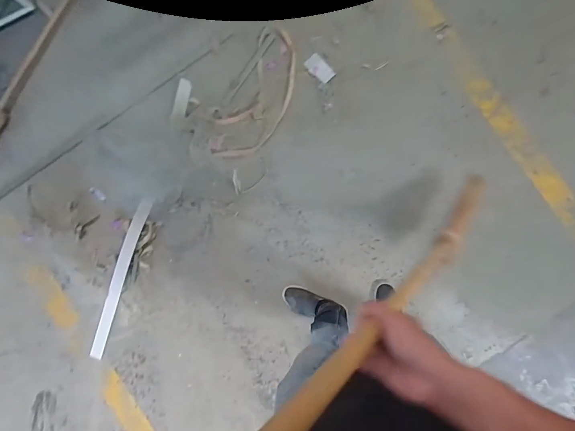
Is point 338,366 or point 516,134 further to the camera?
point 516,134

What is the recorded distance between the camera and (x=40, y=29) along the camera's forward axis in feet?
4.317

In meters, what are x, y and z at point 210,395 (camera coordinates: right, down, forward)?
(-0.301, 0.706, 1.277)

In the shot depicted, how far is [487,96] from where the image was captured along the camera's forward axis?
4.019 feet

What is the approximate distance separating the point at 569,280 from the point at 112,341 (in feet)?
5.799

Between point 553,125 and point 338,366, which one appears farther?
point 553,125

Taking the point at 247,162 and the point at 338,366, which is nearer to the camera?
the point at 338,366

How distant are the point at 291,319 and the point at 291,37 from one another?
110.8cm

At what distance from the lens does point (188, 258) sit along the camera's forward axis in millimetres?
1274

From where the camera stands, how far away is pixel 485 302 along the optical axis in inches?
47.07

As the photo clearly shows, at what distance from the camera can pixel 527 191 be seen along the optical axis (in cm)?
117.7

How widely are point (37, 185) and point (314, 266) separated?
113.2 cm

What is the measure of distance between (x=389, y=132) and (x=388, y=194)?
24.0 centimetres

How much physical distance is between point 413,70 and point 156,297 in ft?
4.483

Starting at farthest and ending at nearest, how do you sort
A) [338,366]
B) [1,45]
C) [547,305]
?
[1,45]
[547,305]
[338,366]

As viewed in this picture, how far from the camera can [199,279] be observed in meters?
1.282

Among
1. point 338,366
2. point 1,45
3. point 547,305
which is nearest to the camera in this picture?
point 338,366

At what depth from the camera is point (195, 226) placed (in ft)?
4.184

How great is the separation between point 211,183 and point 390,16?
93.9 centimetres

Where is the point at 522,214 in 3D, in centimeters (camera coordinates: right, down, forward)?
(88.9, -0.2, 118.6)

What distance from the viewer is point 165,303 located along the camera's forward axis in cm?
129.3

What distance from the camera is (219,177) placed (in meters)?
1.261

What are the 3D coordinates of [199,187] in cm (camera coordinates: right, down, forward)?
(-33.8, -10.9, 126.3)
